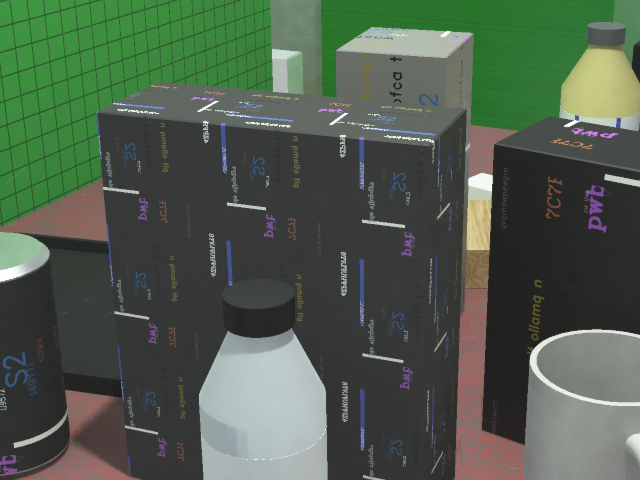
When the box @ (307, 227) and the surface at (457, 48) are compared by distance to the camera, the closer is the box @ (307, 227).
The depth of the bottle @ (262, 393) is 47.1 cm.
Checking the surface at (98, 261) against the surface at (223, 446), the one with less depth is the surface at (223, 446).
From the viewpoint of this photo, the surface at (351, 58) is 70.5 cm away.
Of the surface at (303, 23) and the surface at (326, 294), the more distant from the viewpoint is the surface at (303, 23).
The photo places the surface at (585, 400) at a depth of 50.4 cm.
